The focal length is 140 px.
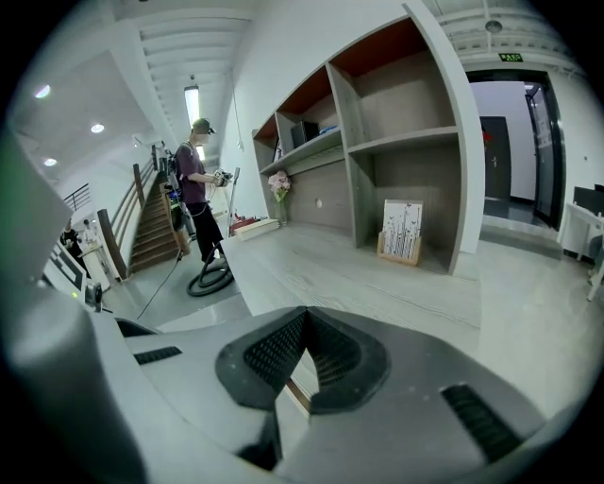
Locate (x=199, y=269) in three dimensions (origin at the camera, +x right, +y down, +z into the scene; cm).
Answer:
(-128.0, 38.6, 145.0)

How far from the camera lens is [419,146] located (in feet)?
0.835

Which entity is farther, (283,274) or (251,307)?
(283,274)

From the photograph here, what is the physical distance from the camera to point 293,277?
1.075ft

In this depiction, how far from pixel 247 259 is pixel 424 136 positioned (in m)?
0.564

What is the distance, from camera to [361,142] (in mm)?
350

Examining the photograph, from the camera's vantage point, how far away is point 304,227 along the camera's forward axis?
28.25 inches

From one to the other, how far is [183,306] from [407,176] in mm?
1551

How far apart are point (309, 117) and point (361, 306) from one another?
28.00 inches

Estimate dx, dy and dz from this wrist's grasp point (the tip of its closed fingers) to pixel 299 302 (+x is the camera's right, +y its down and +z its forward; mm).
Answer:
(-6, 67, 142)

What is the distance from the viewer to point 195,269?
4.793ft

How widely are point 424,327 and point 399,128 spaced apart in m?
0.459

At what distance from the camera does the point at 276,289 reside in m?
0.294

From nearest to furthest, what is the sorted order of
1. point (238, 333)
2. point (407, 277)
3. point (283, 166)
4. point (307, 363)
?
point (238, 333) < point (307, 363) < point (407, 277) < point (283, 166)

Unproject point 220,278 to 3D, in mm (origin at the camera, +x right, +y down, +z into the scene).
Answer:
(-778, 368, 1144)

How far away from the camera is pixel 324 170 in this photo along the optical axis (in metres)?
0.575

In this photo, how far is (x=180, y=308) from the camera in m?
0.841

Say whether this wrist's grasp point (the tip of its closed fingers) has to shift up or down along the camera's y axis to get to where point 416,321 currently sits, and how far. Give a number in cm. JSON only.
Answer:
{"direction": "down", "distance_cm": 6.9}

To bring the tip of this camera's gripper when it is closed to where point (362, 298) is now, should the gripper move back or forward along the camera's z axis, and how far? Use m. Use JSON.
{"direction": "forward", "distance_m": 0.124}

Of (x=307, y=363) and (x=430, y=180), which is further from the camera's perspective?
(x=430, y=180)

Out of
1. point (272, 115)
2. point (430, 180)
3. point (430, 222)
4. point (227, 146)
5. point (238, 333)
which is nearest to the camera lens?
point (238, 333)

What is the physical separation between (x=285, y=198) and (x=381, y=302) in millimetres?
744

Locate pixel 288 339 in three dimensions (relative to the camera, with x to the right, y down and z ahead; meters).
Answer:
(-0.012, 0.066, 0.080)

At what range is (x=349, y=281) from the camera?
28.0 cm

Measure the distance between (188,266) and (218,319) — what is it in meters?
1.223

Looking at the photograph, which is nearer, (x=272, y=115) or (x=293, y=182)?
(x=272, y=115)

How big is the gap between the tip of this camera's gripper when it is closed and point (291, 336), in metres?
0.026
